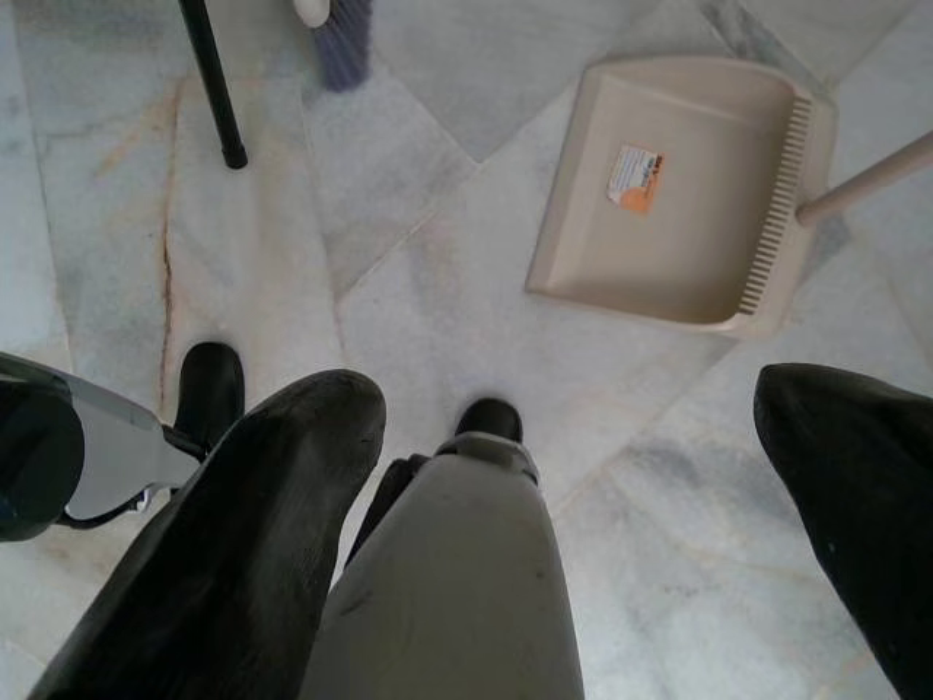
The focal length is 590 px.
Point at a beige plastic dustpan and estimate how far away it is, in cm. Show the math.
Position in the image: (685, 247)
Endpoints: (702, 329), (767, 67)
Size in the image = √((767 - 702)² + (329 - 67)²) = 270 px
True size ≈ 25.5 cm
Distance from the camera = focal length × true size / size in the image = 590 × 25.5 / 270 = 55.7 cm
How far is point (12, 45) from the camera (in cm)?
66.6
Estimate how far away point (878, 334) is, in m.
0.611
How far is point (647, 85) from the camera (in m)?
0.606
